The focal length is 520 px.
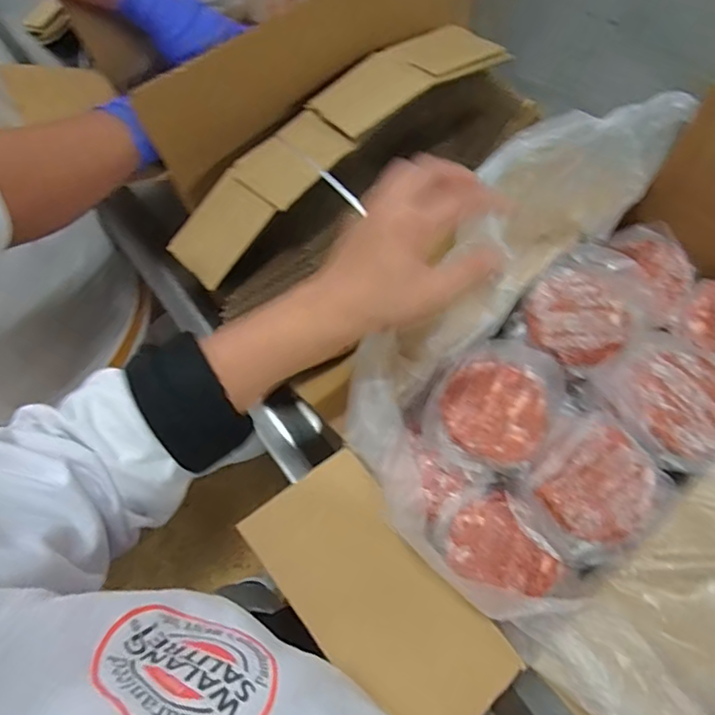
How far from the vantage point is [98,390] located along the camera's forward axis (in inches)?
13.26

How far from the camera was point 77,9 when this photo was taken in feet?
1.98

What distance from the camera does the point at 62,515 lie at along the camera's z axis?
27.4 cm

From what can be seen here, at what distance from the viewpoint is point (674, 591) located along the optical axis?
37.0 centimetres

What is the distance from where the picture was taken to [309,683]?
241 mm

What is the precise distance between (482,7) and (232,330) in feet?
2.43

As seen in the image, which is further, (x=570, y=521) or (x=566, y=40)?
(x=566, y=40)

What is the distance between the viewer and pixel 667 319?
502mm

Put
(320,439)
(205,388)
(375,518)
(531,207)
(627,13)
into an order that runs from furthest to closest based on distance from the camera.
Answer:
(627,13), (320,439), (531,207), (375,518), (205,388)

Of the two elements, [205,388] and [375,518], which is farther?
[375,518]

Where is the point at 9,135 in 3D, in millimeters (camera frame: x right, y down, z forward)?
(-274, -175, 408)

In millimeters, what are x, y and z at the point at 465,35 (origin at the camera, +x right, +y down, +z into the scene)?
(112, -333, 536)

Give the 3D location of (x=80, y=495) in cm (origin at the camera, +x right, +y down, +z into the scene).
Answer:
(-15.3, 7.6, 28.6)

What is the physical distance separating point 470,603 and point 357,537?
95mm

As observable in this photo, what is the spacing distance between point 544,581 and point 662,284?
0.31 metres

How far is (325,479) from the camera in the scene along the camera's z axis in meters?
0.42

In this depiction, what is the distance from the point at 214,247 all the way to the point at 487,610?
1.291 feet

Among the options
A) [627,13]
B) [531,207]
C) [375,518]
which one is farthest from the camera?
[627,13]

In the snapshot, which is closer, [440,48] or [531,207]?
[531,207]

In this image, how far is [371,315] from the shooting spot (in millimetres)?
332

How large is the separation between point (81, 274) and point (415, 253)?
0.46 m

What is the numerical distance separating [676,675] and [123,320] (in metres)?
0.69

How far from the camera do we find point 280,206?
484 millimetres
